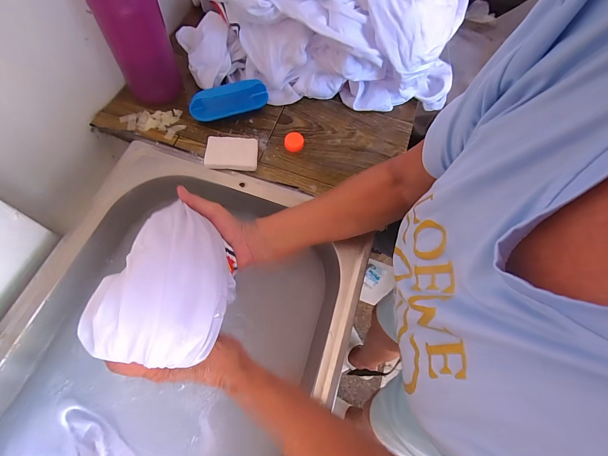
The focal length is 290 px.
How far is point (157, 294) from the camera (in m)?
0.267
